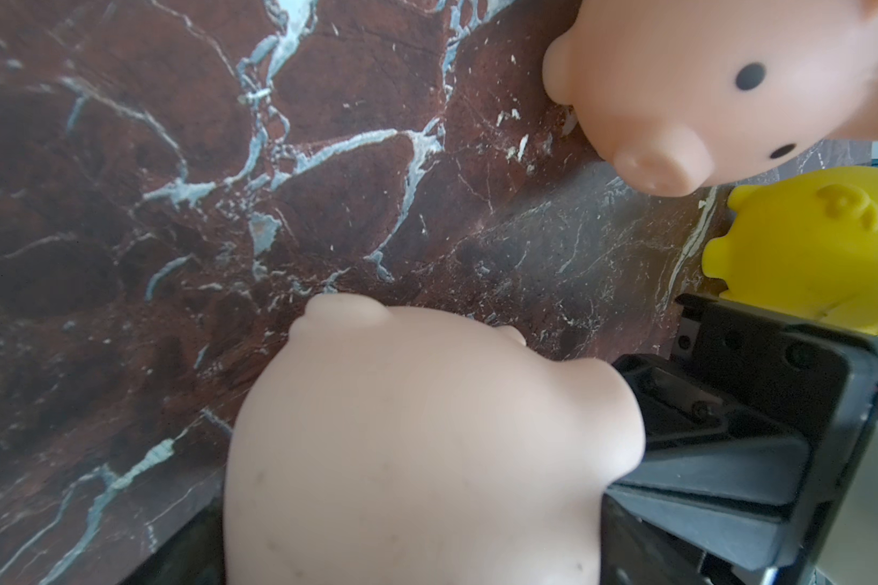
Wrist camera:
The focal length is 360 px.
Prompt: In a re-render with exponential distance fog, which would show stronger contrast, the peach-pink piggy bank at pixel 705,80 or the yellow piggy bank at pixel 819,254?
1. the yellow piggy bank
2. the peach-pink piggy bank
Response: 2.

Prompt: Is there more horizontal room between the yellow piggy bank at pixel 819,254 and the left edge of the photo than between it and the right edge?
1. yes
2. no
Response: 1.

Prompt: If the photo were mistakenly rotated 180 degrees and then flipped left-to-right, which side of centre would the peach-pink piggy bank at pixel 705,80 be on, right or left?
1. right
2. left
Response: 1.

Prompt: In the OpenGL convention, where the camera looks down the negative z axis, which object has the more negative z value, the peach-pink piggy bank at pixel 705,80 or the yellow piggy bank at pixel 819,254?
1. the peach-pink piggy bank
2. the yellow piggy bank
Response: 2.

